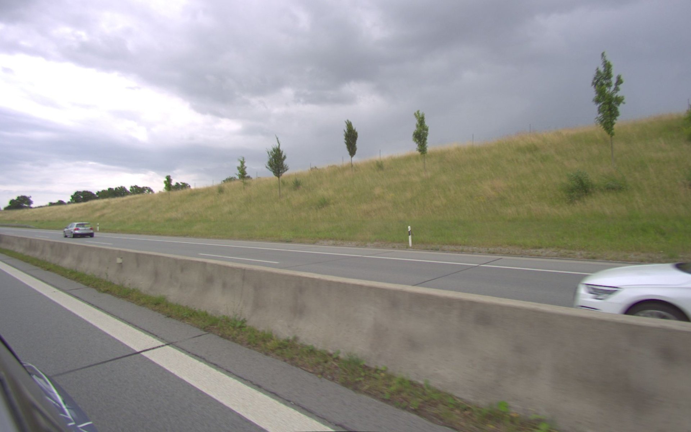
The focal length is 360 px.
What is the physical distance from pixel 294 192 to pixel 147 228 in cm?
2040

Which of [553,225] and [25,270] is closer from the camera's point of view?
[25,270]

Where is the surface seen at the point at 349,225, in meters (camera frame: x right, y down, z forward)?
(0.65, 0.77, 25.67)

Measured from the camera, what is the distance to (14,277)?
982cm

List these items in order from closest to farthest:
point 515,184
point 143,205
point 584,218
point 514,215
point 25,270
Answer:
point 25,270 → point 584,218 → point 514,215 → point 515,184 → point 143,205

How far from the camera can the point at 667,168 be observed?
1931cm

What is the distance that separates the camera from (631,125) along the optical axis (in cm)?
2720

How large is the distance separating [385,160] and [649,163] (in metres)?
23.5

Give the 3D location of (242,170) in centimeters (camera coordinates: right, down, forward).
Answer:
(-1315, -580, 4838)

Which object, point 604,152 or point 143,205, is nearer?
point 604,152

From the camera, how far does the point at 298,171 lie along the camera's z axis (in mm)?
47218

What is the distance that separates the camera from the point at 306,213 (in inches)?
1244

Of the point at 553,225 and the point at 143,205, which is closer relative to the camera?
the point at 553,225

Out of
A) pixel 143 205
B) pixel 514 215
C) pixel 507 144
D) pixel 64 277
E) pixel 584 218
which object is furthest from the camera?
pixel 143 205

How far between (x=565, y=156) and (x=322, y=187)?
22.3 metres

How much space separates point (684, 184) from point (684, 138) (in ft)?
26.4

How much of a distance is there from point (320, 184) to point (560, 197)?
2475 cm

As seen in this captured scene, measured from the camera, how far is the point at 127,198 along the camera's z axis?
73015 millimetres

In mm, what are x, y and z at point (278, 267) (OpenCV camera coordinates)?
(-2194, 1823, 12805)

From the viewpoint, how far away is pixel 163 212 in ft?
172

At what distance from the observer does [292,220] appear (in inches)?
1219

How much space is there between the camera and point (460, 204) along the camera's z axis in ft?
76.5

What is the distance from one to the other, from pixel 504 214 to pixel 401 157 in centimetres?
2012
